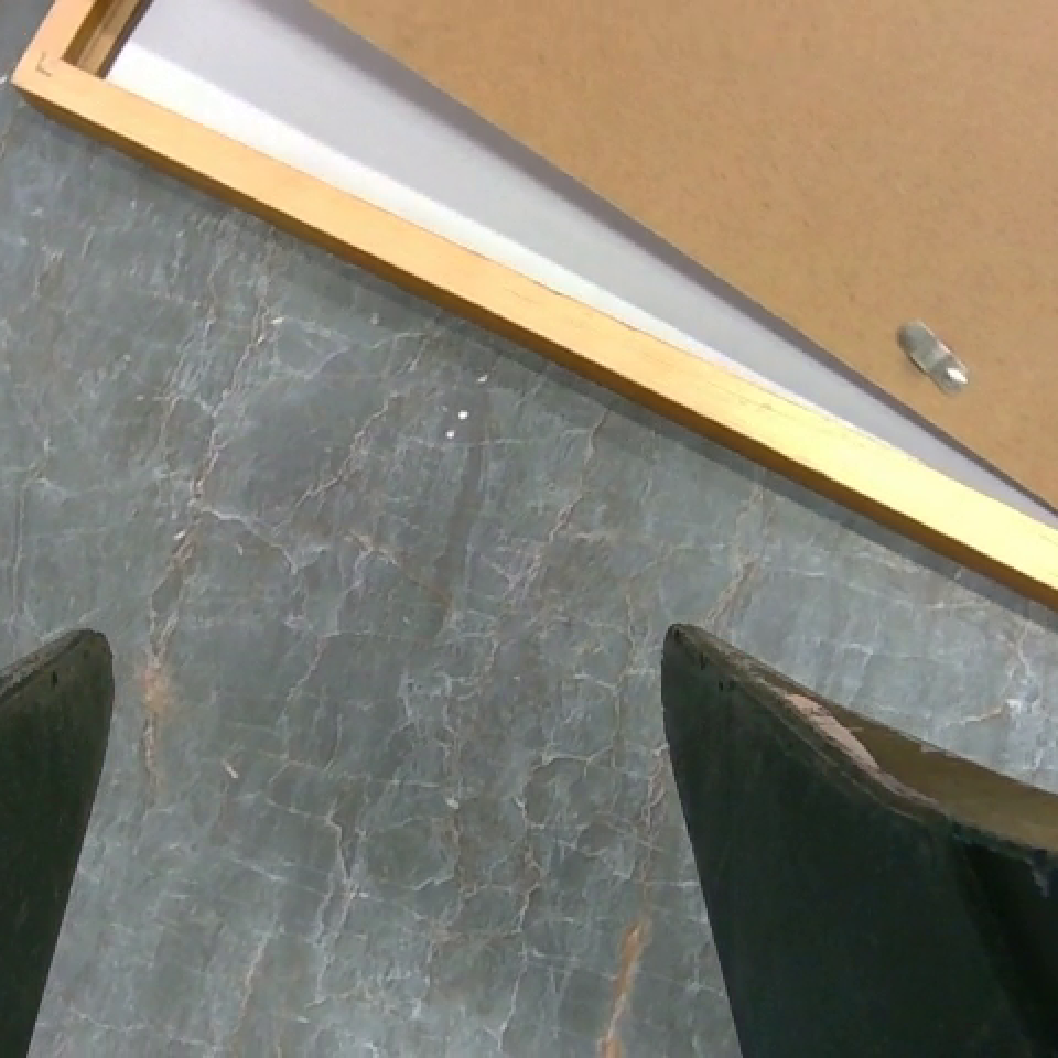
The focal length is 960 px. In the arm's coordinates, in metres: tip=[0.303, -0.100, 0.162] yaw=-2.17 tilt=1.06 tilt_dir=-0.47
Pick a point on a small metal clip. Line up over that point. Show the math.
Small metal clip: pixel (920, 342)
Going straight down, the gripper lands at: (499, 669)
Gap right in the picture: about 0.127 m
Gap up in the picture: about 0.091 m
Picture right, in the arm's axes = (cos(yaw), sin(yaw)) = (cos(-2.17), sin(-2.17)) = (-0.564, -0.826)
Picture up, in the arm's axes = (-sin(yaw), cos(yaw)) = (0.826, -0.564)
Move = gap right * picture right + gap up * picture up = 0.127 * (-0.564, -0.826) + 0.091 * (0.826, -0.564) = (0.004, -0.156) m
Goal = tip + move = (0.303, -0.100) + (0.004, -0.156) = (0.307, -0.256) m
Distance to move = sqrt(0.004^2 + (-0.156)^2) = 0.156 m
Already lined up (within 0.02 m)? 0.156 >= 0.02, so no
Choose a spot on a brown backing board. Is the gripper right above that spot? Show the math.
Brown backing board: pixel (1012, 175)
Going straight down, the gripper lands at: (499, 669)
Gap right in the picture: about 0.156 m
Gap up in the picture: about 0.139 m
Picture right, in the arm's axes = (cos(yaw), sin(yaw)) = (cos(-2.17), sin(-2.17)) = (-0.564, -0.826)
Picture up, in the arm's axes = (-sin(yaw), cos(yaw)) = (0.826, -0.564)
Move = gap right * picture right + gap up * picture up = 0.156 * (-0.564, -0.826) + 0.139 * (0.826, -0.564) = (0.027, -0.207) m
Goal = tip + move = (0.303, -0.100) + (0.027, -0.207) = (0.330, -0.307) m
Distance to move = sqrt(0.027^2 + (-0.207)^2) = 0.209 m
Lined up (within 0.02 m)? 0.209 >= 0.02, so no
